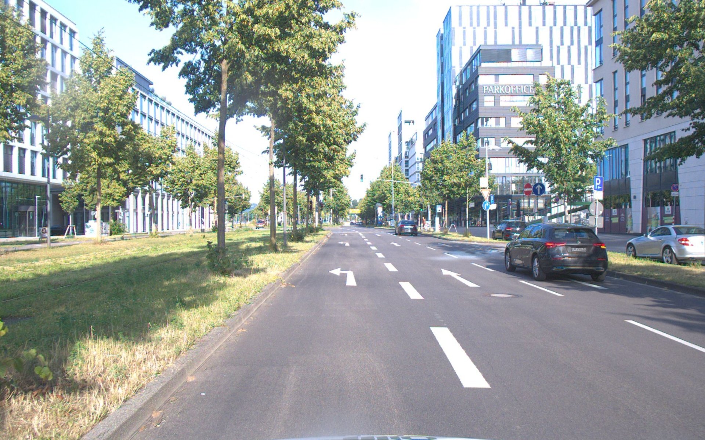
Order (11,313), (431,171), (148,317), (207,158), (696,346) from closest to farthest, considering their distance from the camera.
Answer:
1. (696,346)
2. (148,317)
3. (11,313)
4. (431,171)
5. (207,158)

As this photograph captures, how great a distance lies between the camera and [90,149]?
3135cm

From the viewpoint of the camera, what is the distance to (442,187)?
176 ft

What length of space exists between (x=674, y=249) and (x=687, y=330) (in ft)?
39.9

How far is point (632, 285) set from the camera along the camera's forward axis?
14343mm

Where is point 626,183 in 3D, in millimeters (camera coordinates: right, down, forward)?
(21275, -2488, 46956)

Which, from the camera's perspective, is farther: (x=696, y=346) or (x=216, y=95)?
(x=216, y=95)

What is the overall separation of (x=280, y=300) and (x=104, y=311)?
3246 mm

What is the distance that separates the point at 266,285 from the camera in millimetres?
12097

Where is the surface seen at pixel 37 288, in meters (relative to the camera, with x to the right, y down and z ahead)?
(-6.74, 1.44, 12.45)

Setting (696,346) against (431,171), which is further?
(431,171)

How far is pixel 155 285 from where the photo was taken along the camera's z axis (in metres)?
12.1

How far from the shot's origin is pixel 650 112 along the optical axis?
1566 cm

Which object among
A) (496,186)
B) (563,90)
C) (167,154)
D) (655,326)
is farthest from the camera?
(496,186)

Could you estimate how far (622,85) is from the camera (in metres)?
47.0

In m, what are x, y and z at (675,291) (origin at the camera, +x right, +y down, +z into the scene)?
(7.04, 1.60, 13.18)

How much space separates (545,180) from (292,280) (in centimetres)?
1350

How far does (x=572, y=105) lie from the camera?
23478mm

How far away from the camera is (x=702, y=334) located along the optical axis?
8044mm

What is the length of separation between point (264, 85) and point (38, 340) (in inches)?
317

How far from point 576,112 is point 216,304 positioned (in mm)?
19262

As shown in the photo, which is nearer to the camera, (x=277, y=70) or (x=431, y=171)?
(x=277, y=70)

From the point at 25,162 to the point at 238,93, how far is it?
222 ft
